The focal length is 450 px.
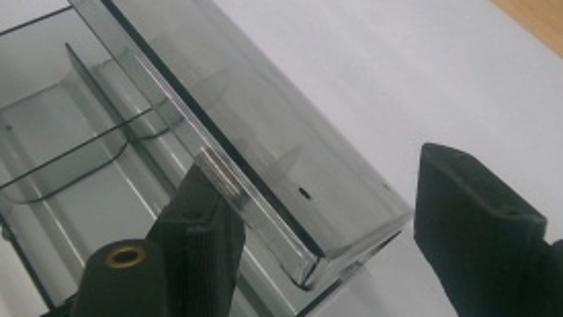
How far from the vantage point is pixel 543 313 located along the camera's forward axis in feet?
0.223

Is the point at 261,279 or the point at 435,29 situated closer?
the point at 261,279

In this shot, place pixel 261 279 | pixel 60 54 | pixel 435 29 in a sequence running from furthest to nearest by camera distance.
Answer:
pixel 435 29 > pixel 60 54 > pixel 261 279

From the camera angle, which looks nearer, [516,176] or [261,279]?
[261,279]

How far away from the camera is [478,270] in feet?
0.249

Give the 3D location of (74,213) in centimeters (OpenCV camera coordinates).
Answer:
(-9.8, 2.6, 21.2)

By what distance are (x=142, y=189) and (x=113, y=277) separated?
165 mm

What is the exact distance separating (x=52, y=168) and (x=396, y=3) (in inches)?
9.68

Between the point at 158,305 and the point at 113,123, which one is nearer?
the point at 158,305

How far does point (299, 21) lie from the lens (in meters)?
0.294

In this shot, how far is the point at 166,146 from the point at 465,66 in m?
0.201

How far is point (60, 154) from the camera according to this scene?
0.738ft

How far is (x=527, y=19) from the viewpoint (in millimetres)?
356

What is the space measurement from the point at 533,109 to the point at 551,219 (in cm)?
7.7

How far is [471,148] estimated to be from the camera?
0.264 m

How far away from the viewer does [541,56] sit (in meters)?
0.308

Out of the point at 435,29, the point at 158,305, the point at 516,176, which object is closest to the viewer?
the point at 158,305

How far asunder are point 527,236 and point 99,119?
218 millimetres

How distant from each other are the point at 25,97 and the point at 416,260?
0.223m

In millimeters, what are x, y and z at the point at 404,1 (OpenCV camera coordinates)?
(89, -114, 317)

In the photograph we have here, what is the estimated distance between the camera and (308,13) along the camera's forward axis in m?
0.299

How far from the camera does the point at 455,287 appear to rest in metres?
0.084

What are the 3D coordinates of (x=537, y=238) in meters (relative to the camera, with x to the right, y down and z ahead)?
(0.040, 0.013, 0.070)
